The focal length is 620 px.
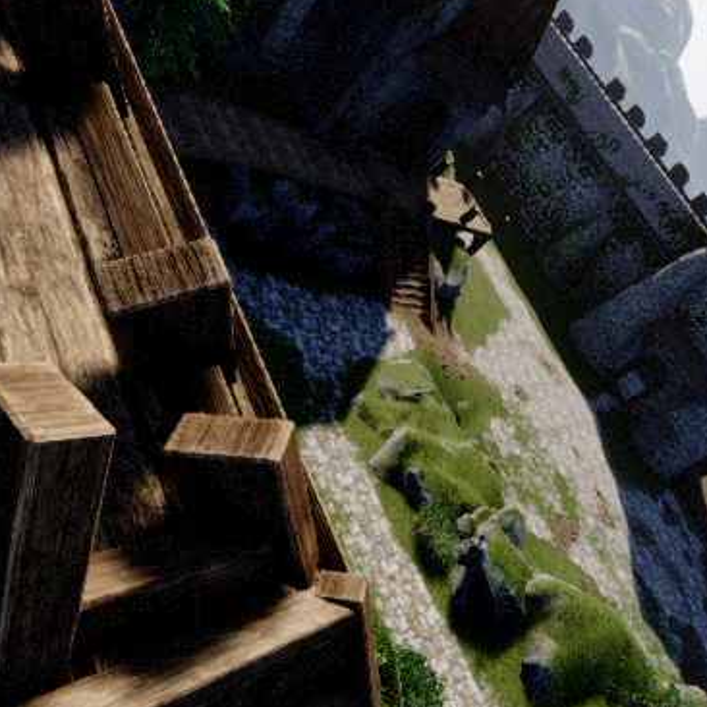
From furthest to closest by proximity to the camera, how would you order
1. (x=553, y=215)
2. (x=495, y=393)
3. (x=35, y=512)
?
1. (x=553, y=215)
2. (x=495, y=393)
3. (x=35, y=512)

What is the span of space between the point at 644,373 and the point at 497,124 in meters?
23.6

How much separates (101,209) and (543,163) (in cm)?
5196

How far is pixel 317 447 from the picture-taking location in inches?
709

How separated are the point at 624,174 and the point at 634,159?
1.18 meters

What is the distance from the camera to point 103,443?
3.65 ft

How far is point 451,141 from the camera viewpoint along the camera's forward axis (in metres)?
28.1

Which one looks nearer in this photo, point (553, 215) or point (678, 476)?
point (678, 476)

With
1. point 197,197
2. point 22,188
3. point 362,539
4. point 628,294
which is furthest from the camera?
point 628,294

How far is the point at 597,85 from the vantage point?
151 ft

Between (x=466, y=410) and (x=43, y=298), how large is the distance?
88.7 feet

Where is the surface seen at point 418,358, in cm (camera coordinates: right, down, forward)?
(267, 21, 2481)

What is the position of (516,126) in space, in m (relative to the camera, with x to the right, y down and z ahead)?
(13.51, -18.54, 50.93)

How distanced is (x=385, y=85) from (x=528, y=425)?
17683 mm

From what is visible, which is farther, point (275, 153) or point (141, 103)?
point (275, 153)

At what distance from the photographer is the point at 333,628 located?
1717mm

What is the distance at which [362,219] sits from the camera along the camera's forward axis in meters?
23.6

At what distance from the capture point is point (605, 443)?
122 feet

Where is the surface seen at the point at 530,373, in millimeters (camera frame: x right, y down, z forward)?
(10232, 1186, 35046)

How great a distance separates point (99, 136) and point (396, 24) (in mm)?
23531

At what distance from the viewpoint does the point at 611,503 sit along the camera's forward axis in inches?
1286

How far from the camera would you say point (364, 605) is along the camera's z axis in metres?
1.77

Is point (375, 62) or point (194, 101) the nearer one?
point (194, 101)
